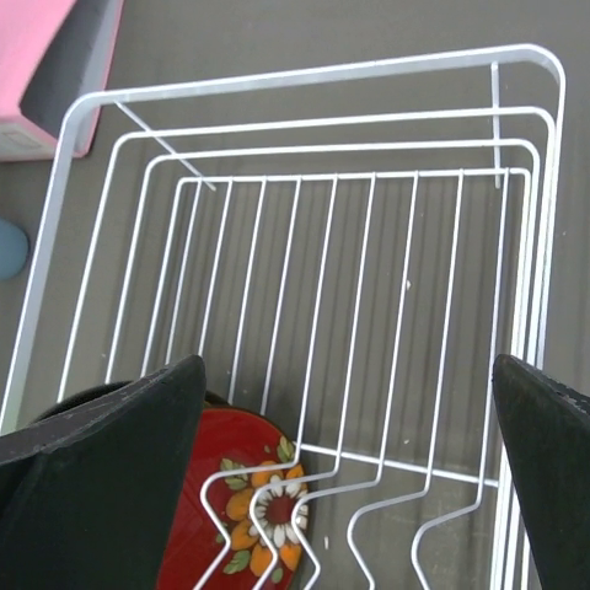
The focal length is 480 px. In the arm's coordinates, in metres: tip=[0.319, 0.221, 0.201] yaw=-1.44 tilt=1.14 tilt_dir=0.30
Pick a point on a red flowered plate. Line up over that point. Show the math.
Red flowered plate: at (235, 439)
Where the gripper would land: (446, 391)
Error right in the image ≈ -0.118 m
Error up in the image ≈ -0.030 m
Image right, in the arm's axes = (cos(yaw), sin(yaw)) = (cos(-1.44), sin(-1.44)) = (0.130, -0.991)
Image up, in the arm's axes = (-sin(yaw), cos(yaw)) = (0.991, 0.130)
Move = error right * image right + error up * image up = -0.118 * (0.130, -0.991) + (-0.030) * (0.991, 0.130) = (-0.045, 0.113) m
Goal = tip + move = (0.319, 0.221) + (-0.045, 0.113) = (0.274, 0.334) m
Length of the move = sqrt((-0.045)^2 + 0.113^2) = 0.122 m
Lined up to begin with (within 0.02 m)? 0.122 >= 0.02, so no
